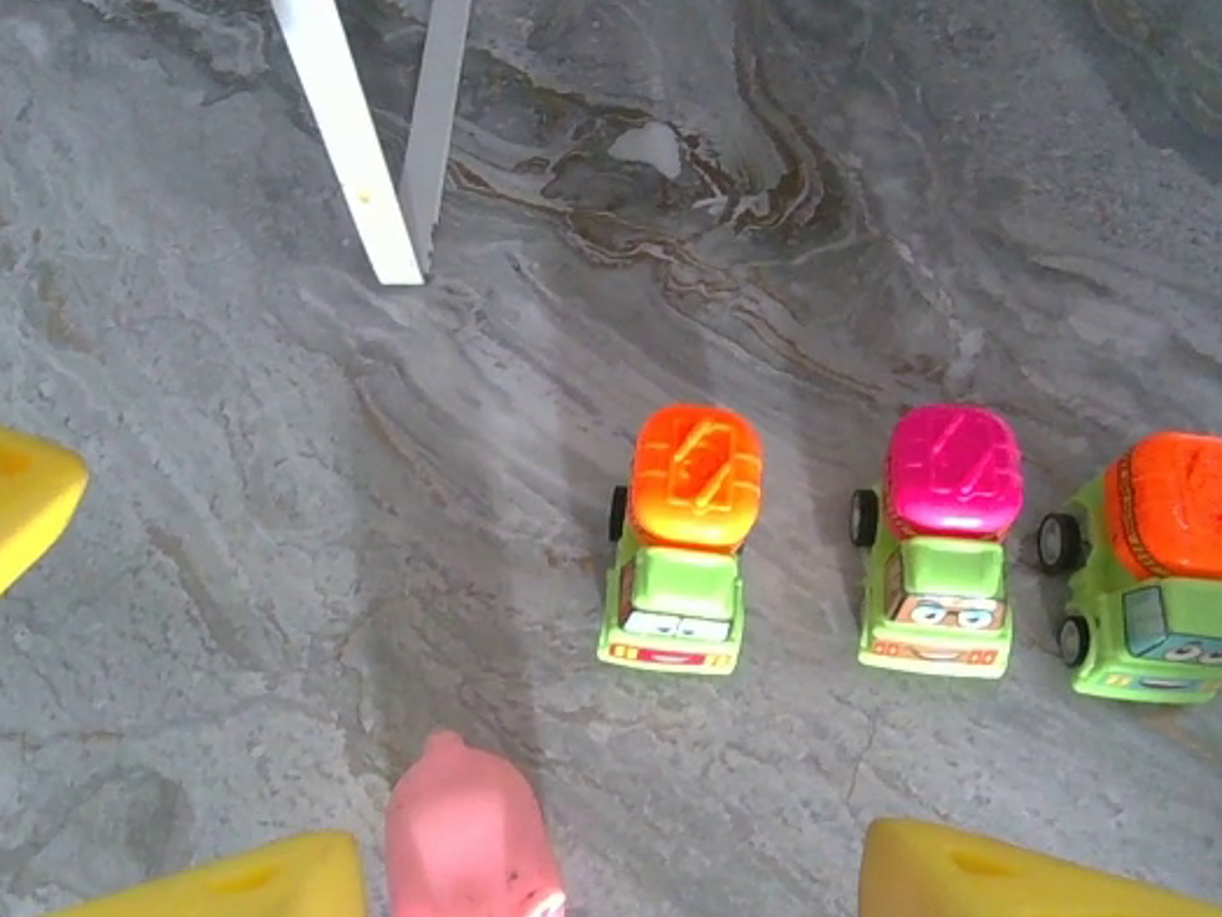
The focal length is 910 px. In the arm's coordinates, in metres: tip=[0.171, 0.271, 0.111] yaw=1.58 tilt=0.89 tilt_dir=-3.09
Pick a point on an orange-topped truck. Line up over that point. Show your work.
Orange-topped truck: pixel (677, 549)
Where the gripper would land: (643, 915)
Offset right in the image ≈ 0.010 m
Offset up in the image ≈ 0.064 m
Image right, in the arm's axes = (cos(yaw), sin(yaw)) = (cos(1.58), sin(1.58)) = (-0.009, 1.000)
Image up, in the arm's axes = (-sin(yaw), cos(yaw)) = (-1.000, -0.009)
Move = offset right × image right + offset up × image up = 0.010 × (-0.009, 1.000) + 0.064 × (-1.000, -0.009) = (-0.064, 0.009) m
Target = tip + move = (0.171, 0.271) + (-0.064, 0.009) = (0.107, 0.280) m
Distance to move = √((-0.064)² + 0.009²) = 0.065 m
Lined up already (within 0.02 m)? 0.065 ≥ 0.02, so no
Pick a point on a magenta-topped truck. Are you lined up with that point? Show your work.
Magenta-topped truck: pixel (938, 540)
Where the gripper would land: (643, 915)
Offset right in the image ≈ 0.061 m
Offset up in the image ≈ 0.063 m
Image right, in the arm's axes = (cos(yaw), sin(yaw)) = (cos(1.58), sin(1.58)) = (-0.009, 1.000)
Image up, in the arm's axes = (-sin(yaw), cos(yaw)) = (-1.000, -0.009)
Move = offset right × image right + offset up × image up = 0.061 × (-0.009, 1.000) + 0.063 × (-1.000, -0.009) = (-0.064, 0.060) m
Target = tip + move = (0.171, 0.271) + (-0.064, 0.060) = (0.107, 0.331) m
Distance to move = √((-0.064)² + 0.060²) = 0.088 m
Lined up (within 0.02 m)? 0.088 ≥ 0.02, so no
